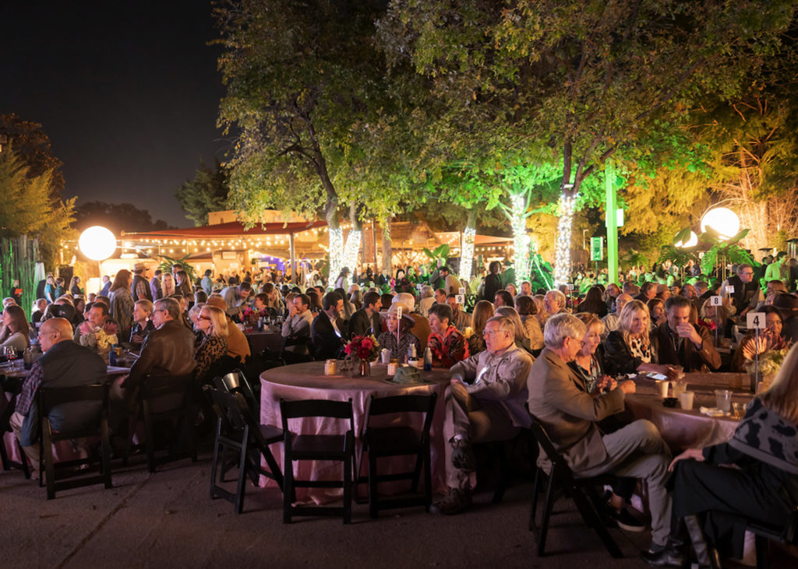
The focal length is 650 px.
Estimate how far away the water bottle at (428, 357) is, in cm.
561.3
